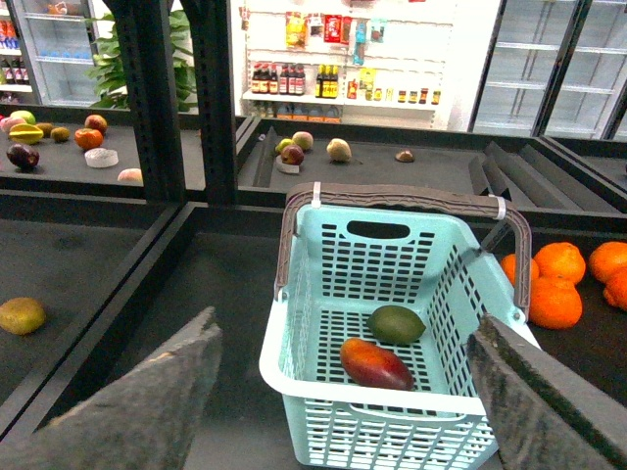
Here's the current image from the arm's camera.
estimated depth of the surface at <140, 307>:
67 cm
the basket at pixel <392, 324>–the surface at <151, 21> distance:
74 cm
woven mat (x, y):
not found
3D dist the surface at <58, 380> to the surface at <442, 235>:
59 cm
